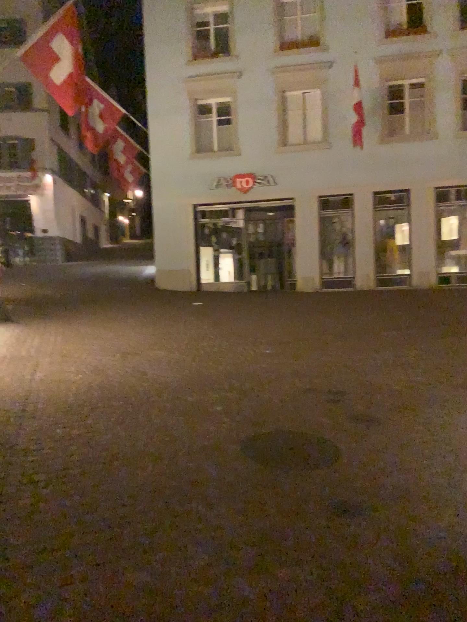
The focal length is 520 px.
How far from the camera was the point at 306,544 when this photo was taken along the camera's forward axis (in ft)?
8.40

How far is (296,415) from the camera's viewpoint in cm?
439

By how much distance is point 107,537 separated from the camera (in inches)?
104

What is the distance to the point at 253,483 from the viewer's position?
321 centimetres

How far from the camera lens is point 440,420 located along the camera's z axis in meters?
4.22

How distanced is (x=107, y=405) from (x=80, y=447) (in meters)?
0.91

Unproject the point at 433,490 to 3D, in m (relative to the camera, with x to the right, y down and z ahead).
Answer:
(1.21, 1.13, 3.12)

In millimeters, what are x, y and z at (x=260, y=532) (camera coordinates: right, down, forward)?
(143, 1177, 2672)

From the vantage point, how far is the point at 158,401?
189 inches

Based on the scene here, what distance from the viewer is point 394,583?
2262 millimetres

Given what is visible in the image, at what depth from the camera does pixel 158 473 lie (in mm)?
3336

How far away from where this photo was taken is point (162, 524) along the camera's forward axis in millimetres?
2744

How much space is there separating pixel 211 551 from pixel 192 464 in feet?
3.27

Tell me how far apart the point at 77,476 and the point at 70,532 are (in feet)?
2.11

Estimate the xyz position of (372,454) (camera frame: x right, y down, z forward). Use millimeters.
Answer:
(975, 1050, 3617)
